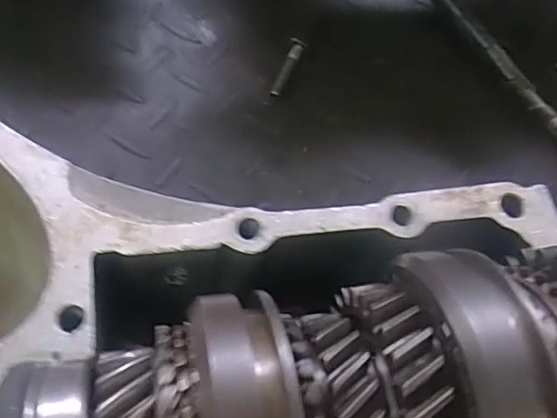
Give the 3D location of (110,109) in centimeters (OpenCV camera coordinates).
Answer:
(-9.9, -5.9, 33.1)

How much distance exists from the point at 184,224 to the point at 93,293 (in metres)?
0.034

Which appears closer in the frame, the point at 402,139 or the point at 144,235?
the point at 144,235

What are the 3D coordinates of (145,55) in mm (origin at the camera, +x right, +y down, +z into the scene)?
(-83, -96, 350)

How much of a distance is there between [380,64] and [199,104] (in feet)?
0.377

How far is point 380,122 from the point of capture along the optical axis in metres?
0.339

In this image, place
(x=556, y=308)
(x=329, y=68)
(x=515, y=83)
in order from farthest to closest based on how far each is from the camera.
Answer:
(x=329, y=68)
(x=515, y=83)
(x=556, y=308)

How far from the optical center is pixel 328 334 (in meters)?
0.149

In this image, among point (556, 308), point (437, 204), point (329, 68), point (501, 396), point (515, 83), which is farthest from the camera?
point (329, 68)

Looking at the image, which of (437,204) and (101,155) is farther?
(101,155)

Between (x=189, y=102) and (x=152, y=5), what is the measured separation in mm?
81

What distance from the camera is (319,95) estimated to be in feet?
1.113

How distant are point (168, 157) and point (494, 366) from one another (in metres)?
0.231

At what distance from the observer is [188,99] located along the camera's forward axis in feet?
1.108

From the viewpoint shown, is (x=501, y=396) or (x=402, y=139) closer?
(x=501, y=396)

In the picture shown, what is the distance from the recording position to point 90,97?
335mm

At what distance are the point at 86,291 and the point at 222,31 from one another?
0.785 ft

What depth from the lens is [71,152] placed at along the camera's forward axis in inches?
12.18

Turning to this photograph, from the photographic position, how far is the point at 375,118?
1.114 feet

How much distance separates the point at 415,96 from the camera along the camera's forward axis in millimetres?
343

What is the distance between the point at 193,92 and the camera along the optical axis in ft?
1.116

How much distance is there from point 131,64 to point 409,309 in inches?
10.35

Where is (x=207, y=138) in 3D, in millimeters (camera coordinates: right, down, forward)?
(-41, -41, 327)
